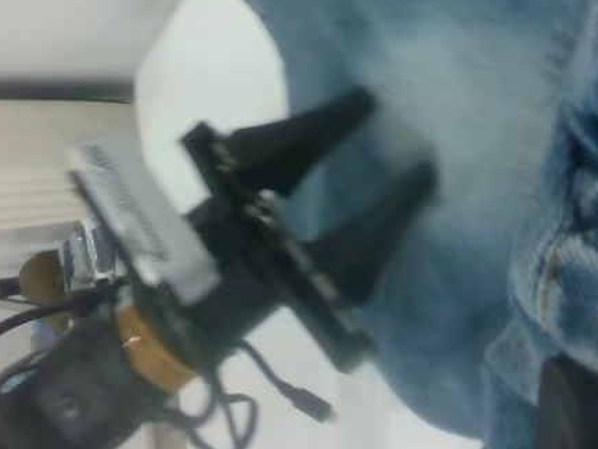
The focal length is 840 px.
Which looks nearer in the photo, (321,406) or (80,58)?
(321,406)

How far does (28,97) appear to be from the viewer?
41.68 inches

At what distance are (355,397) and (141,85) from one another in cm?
48.9

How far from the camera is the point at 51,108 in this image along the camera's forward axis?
101.5 centimetres

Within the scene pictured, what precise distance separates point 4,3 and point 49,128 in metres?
0.239

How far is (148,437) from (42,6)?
3.484ft

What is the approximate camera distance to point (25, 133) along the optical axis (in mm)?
982

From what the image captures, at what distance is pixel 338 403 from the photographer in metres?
0.575

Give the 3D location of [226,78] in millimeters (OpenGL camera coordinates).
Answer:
(-59, 118, -676)

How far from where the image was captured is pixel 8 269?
2.656m

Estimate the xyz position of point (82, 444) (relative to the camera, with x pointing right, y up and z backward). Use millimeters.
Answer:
(-90, -91, -358)

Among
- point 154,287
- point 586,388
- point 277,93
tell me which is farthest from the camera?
point 277,93

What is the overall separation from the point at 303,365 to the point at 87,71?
54.6 cm

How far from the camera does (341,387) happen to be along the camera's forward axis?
567 mm

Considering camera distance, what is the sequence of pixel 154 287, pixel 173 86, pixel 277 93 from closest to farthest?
1. pixel 154 287
2. pixel 277 93
3. pixel 173 86

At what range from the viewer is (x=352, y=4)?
43.6 centimetres

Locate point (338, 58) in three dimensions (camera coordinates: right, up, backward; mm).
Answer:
(21, 89, -449)

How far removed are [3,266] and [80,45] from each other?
1.855 m

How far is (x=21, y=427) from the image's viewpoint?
1.151 feet

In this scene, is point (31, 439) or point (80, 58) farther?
point (80, 58)

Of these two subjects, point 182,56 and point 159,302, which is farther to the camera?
point 182,56

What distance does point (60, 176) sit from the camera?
99.8cm

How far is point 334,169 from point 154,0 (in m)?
0.470
